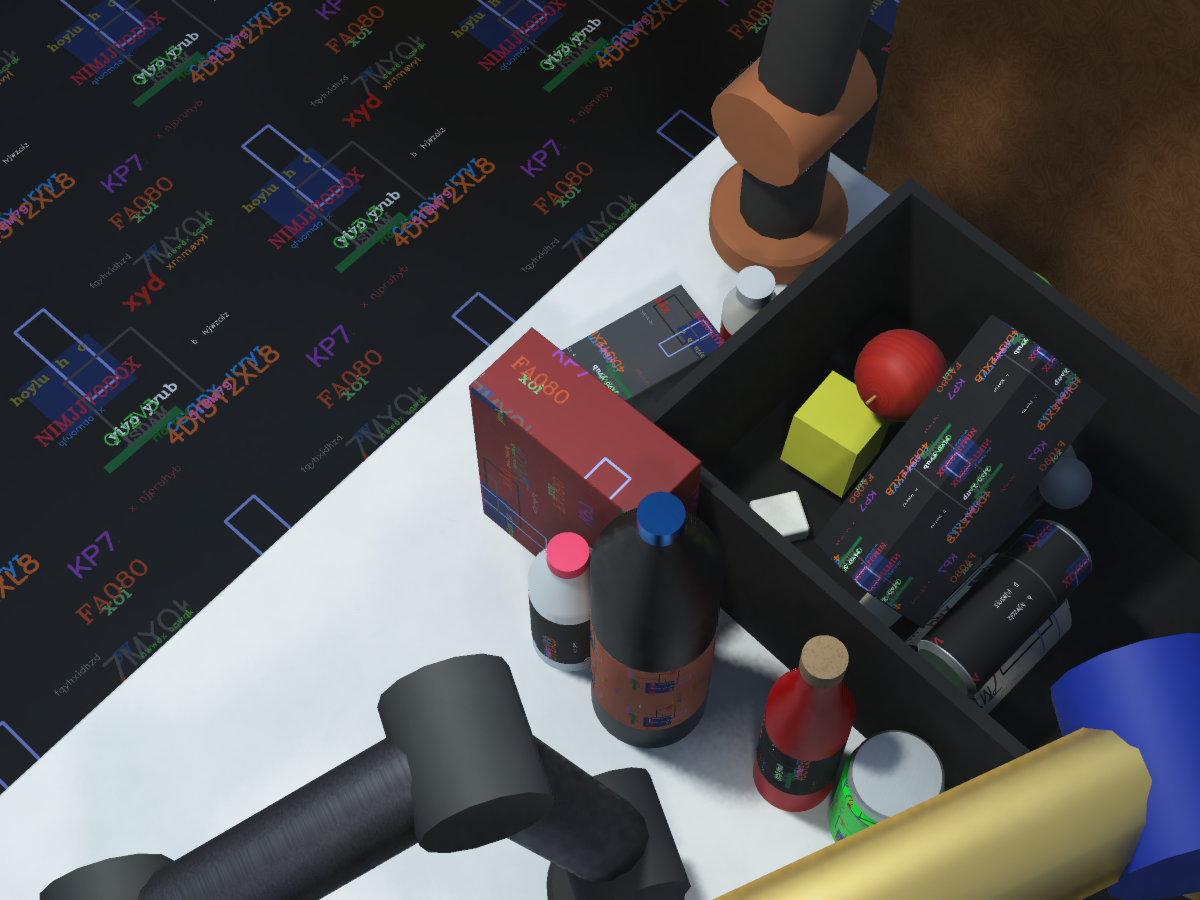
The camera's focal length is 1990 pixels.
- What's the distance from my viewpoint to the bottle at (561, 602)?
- About 4.6 ft.
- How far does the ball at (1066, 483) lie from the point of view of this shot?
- Roughly 4.9 ft from the viewpoint.
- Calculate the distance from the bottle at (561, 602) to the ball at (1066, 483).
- Just about 1.3 ft.
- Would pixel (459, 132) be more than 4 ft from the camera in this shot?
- Yes.
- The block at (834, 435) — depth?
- The depth is 5.0 ft.
